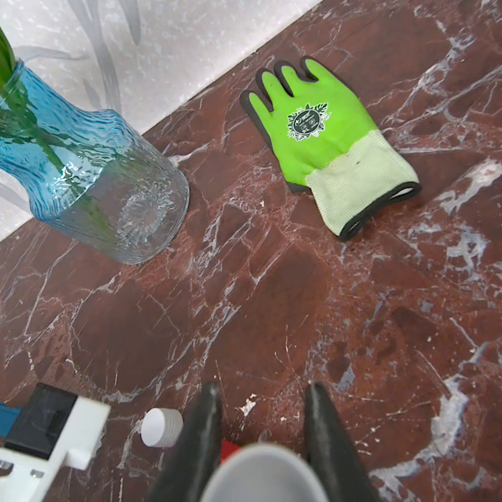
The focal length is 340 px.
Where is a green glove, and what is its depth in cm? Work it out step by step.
Location: (337, 157)
Endpoints: (283, 174), (366, 110)
Apparent size = √((366 − 283)² + (174 − 110)²) = 105 px
True size ≈ 9.4 cm
Depth = focal length × true size ÷ apparent size = 340 × 9.4 ÷ 105 = 30.4 cm
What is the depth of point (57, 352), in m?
0.39
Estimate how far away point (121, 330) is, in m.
0.35
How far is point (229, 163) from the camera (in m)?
0.40
